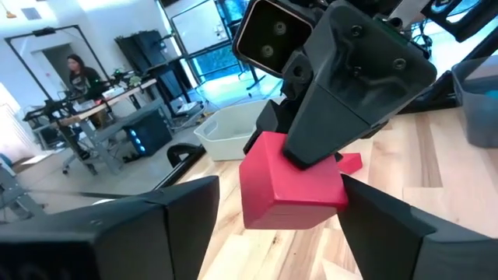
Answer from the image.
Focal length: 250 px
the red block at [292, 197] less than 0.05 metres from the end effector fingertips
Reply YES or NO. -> YES
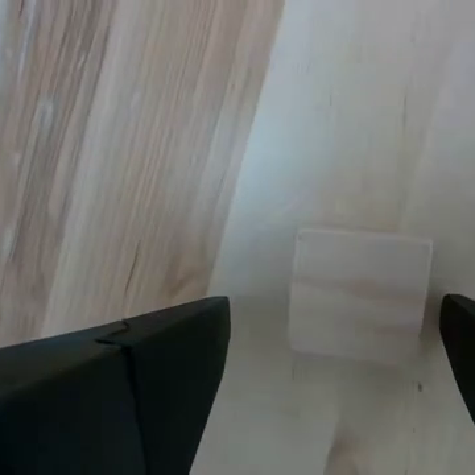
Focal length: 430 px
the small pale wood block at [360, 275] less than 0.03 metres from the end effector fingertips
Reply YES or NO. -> YES
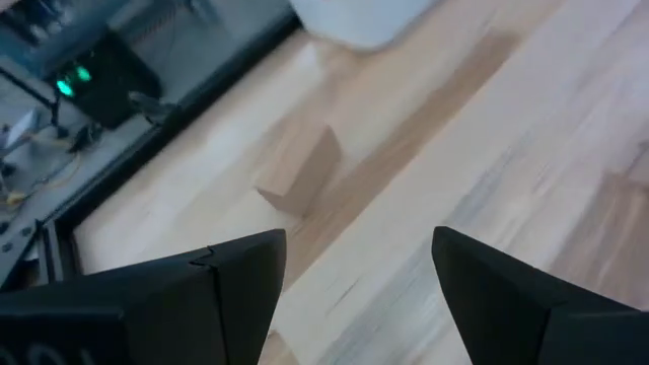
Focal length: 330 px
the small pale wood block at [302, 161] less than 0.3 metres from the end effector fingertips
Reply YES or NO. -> YES
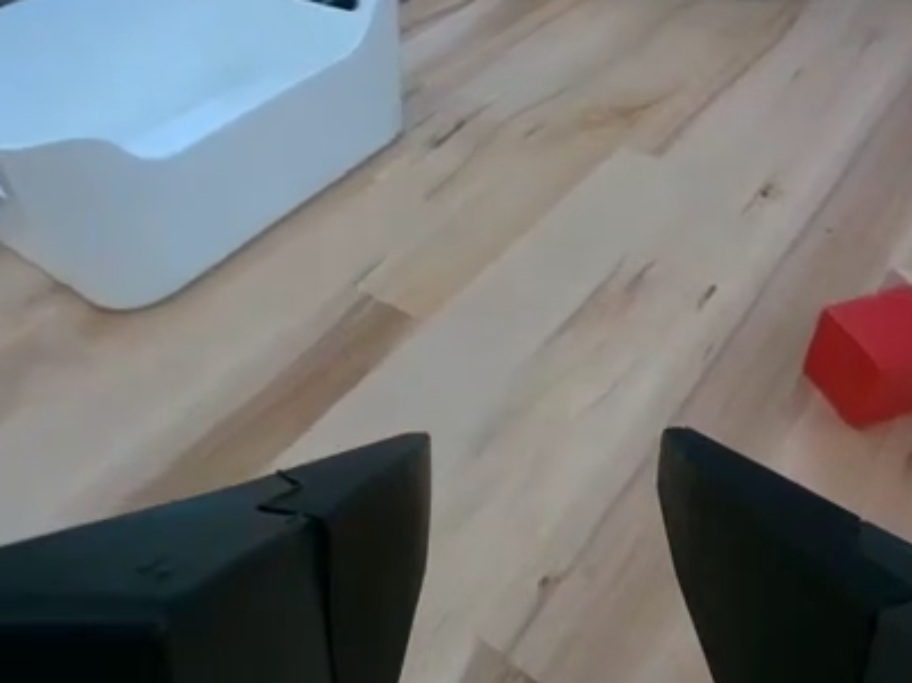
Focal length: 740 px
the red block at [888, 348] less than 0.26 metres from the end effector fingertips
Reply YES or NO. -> YES
